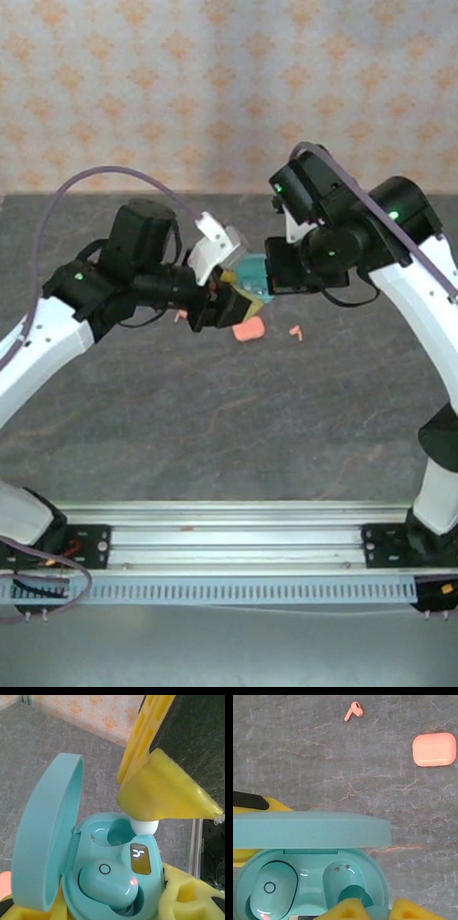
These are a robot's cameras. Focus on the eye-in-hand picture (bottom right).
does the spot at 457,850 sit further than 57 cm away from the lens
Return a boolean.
False
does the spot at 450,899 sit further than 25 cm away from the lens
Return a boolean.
True
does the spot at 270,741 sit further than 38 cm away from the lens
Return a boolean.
True
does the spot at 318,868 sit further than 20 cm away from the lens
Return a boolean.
False
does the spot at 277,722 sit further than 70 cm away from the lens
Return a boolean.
False
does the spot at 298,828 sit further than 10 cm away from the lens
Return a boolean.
False
